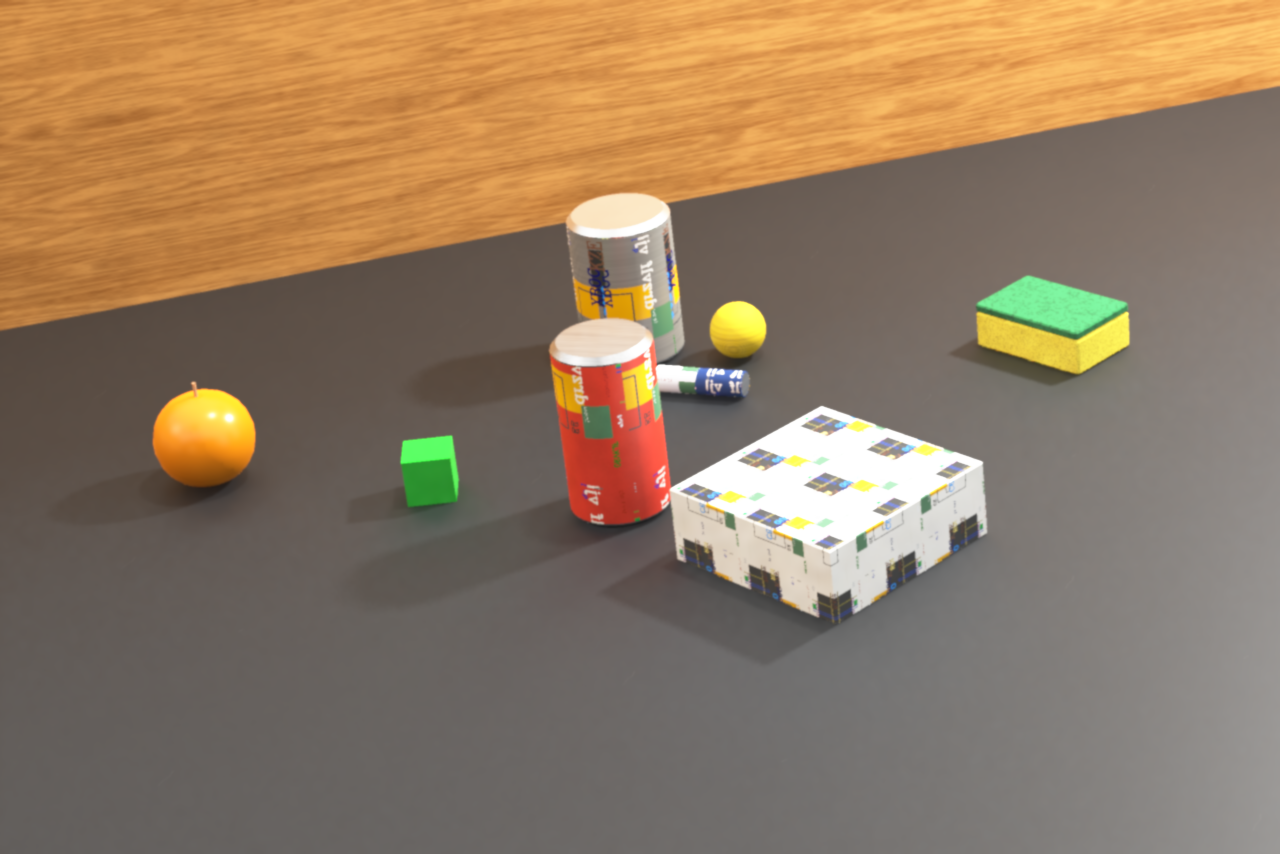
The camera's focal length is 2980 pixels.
The range from the camera to the can seen at (611, 422) is 1.9 metres.
The depth of the spot at pixel (986, 474) is 1.9 metres.
The block seen at (429, 471) appears at a camera distance of 2.0 metres.
The scene depth at the spot at pixel (1237, 751) is 1.6 metres.
The camera is separated from the battery seen at (703, 381) by 2.1 metres.
Relative to the camera, the spot at pixel (751, 174) sits at a depth of 2.4 metres.
The spot at pixel (776, 400) is at a depth of 2.1 metres.
The battery seen at (703, 381) lies at a distance from the block seen at (429, 471) of about 0.2 metres.
